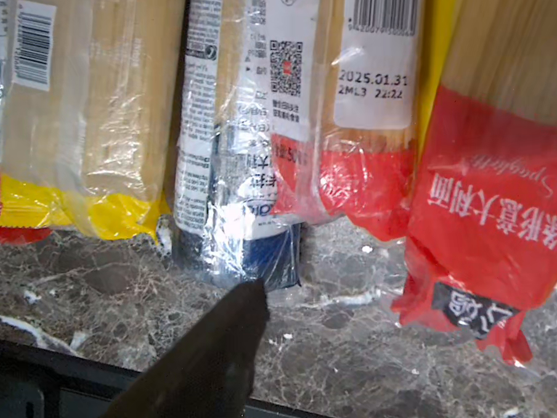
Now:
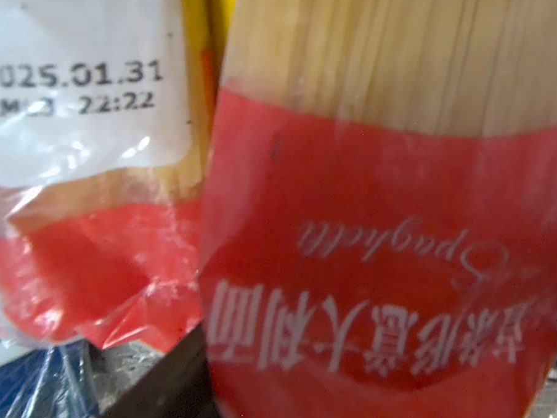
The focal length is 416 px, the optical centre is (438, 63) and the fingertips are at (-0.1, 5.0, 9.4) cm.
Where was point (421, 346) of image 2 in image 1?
[523, 222]
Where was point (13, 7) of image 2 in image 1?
[359, 46]
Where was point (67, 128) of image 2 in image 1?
[368, 103]
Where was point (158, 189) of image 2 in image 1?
[393, 142]
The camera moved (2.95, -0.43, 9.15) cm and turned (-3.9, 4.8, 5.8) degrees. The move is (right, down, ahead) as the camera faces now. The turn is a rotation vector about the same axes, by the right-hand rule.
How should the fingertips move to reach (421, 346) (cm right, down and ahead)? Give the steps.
Match in image 1: (523, 222)
Lens distortion: small
Without the rotation = (523, 222) rotated by (3.9, -4.8, -5.8) degrees = (499, 181)
Parallax in y = 181 - 346 = -165 px
Pixels from centre = 181 - 63 = 118 px
Depth = (focal length · move down - pixels from centre · move ahead) / parallax = (416 · (-0.43) - 118 · 9.15) / (-165) = (-178.88 - 1079.7) / (-165) = -1258.58 / (-165) = 7.6 cm
Right of the camera ≈ -0.3 cm
Down from the camera ≈ 4.9 cm
From the fingertips = (right, down, depth) - fingertips = (-0.3, 4.9, 7.6) - (-0.1, 5.0, 9.4) = (-0.2, -0.1, -1.8) cm
Would closing now pinch that exact spot? yes
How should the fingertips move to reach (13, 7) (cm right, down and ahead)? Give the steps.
Match in image 1: (359, 46)
Lens distortion: small
Without the rotation = (359, 46) rotated by (3.9, -4.8, -5.8) degrees = (319, 27)
Parallax in x = 319 - 13 = 306 px
Pixels from centre = 319 - 438 = -119 px
Depth = (focal length · move right - pixels from centre · move ahead) / parallax = (416 · 2.95 - (-119) · 9.15) / 306 = (1227.2 - (-1088.85)) / 306 = 2316.05 / 306 = 7.6 cm
Right of the camera = (x - centre x) · depth / focal length = (13 - 438) · 7.6 / 416 = -7.8 cm
Down from the camera = (y - centre y) · depth / focal length = (7 - 63) · 7.6 / 416 = -1.0 cm
From the fingertips = (right, down, depth) - fingertips = (-7.8, -1.0, 7.6) - (-0.1, 5.0, 9.4) = (-7.7, -6.0, -1.8) cm
Would closing now pinch that exact spot? no
